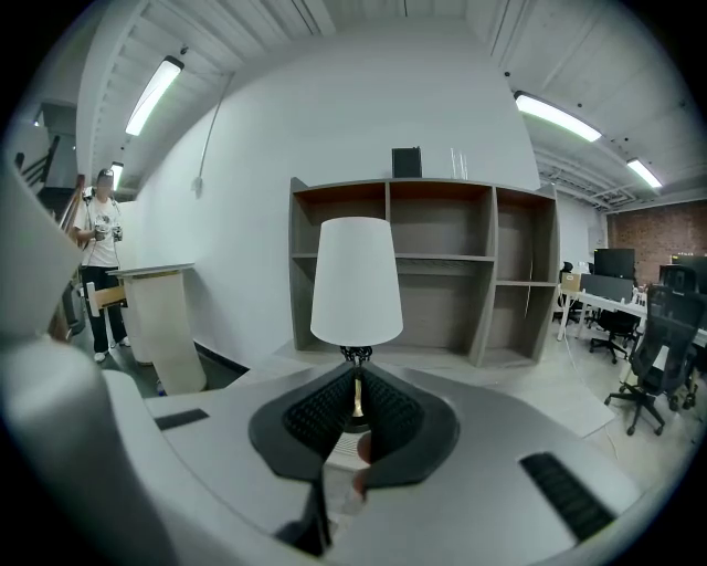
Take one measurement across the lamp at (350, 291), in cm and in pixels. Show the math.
Real span ≈ 12.3 cm
Endpoints: (314, 289), (399, 295)
Apparent span = √((399 - 314)² + (295 - 289)²) = 85 px
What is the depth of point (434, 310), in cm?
56.6
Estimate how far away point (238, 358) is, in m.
0.88
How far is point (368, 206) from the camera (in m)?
0.57
